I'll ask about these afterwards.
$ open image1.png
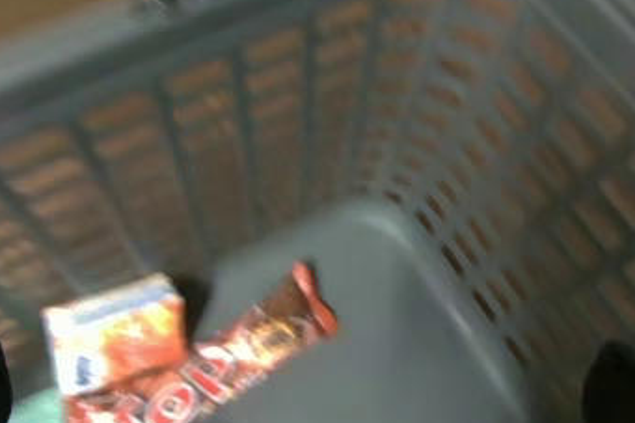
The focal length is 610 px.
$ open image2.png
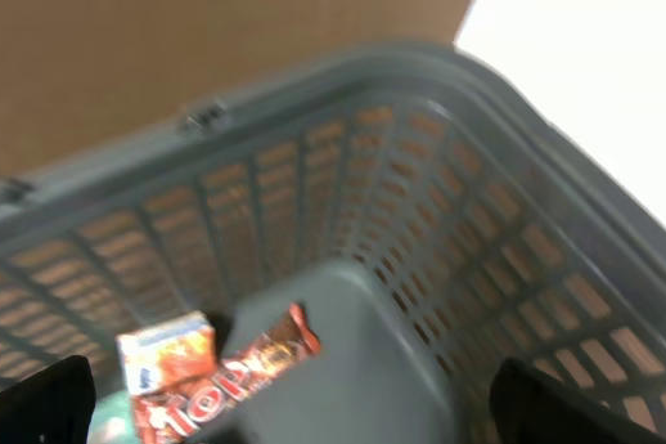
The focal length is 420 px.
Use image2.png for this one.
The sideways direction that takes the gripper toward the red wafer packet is left.
